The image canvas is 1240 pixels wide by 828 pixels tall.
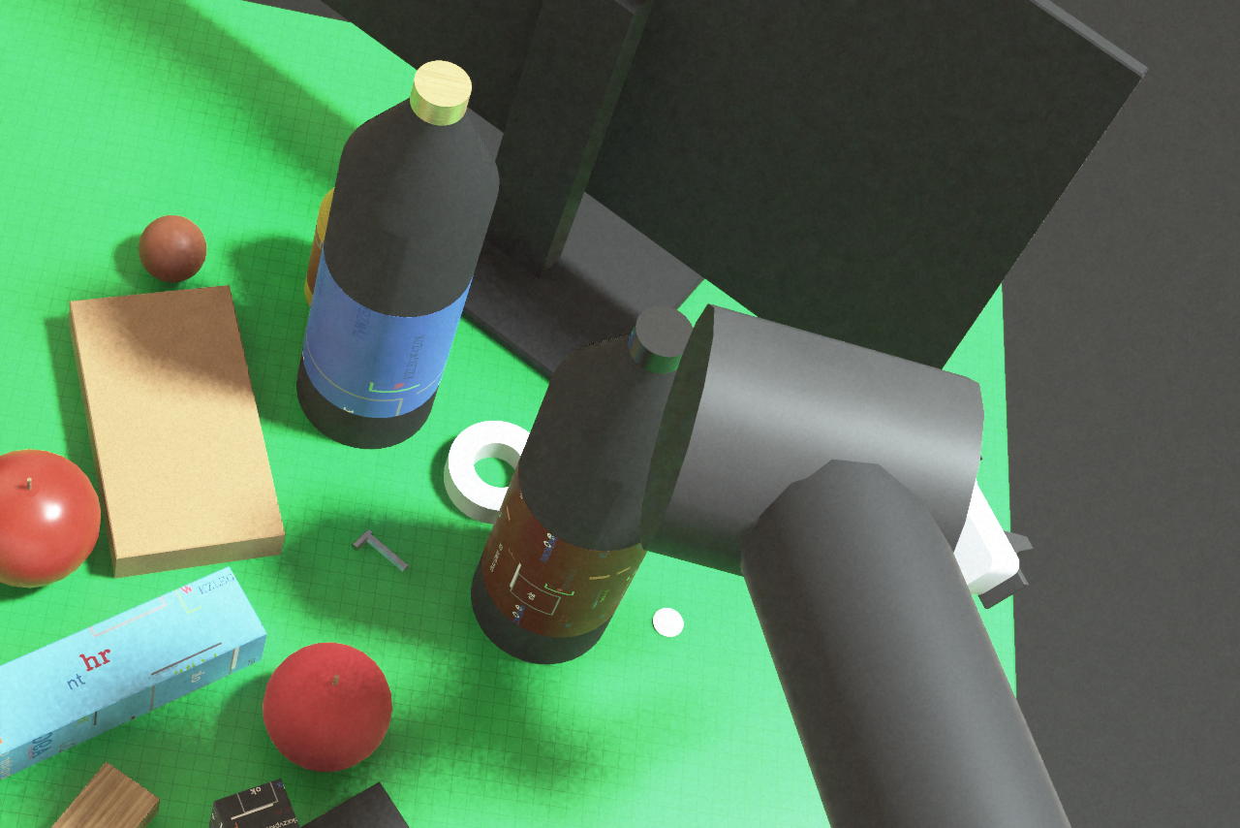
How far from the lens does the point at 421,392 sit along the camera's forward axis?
1305 millimetres

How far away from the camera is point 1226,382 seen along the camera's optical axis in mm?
2588

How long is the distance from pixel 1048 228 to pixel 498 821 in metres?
1.598

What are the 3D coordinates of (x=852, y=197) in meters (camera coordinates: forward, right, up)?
(1.237, 0.135, 0.125)

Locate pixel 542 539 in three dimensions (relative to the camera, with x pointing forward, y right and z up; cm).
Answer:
(117.7, -4.3, -6.9)

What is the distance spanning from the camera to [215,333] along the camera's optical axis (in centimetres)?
132.8

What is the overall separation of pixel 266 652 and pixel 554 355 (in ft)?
0.919

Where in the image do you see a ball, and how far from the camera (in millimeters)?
(172, 248), 1339 millimeters

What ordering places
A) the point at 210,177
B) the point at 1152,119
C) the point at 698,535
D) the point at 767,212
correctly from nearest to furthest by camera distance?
1. the point at 698,535
2. the point at 767,212
3. the point at 210,177
4. the point at 1152,119

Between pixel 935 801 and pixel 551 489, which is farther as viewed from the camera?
pixel 551 489

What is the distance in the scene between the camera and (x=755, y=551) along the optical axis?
0.865 metres

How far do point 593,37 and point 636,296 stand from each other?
248mm

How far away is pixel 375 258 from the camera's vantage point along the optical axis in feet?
3.841

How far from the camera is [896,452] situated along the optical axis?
0.864m

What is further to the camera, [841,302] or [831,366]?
[841,302]

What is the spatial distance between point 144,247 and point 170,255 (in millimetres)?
18

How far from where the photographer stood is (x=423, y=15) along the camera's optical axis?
135.7 cm

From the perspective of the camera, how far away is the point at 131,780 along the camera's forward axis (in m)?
1.181
